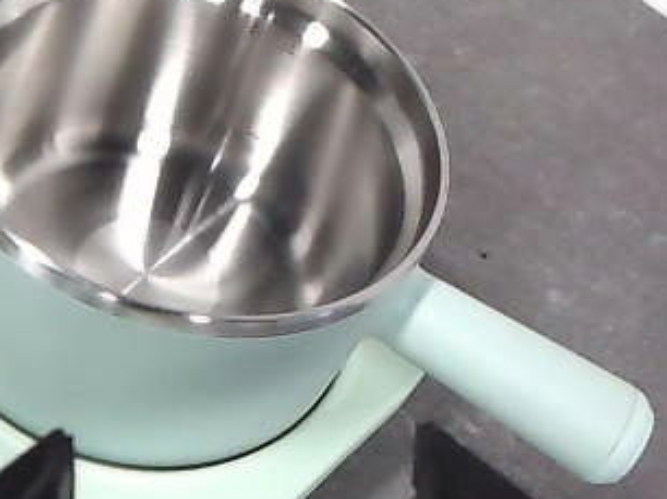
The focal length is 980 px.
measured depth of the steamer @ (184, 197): 14.1 in.
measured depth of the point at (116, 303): 9.4 in.
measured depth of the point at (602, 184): 22.2 in.
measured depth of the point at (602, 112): 23.9 in.
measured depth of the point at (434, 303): 11.8 in.
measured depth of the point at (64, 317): 9.8 in.
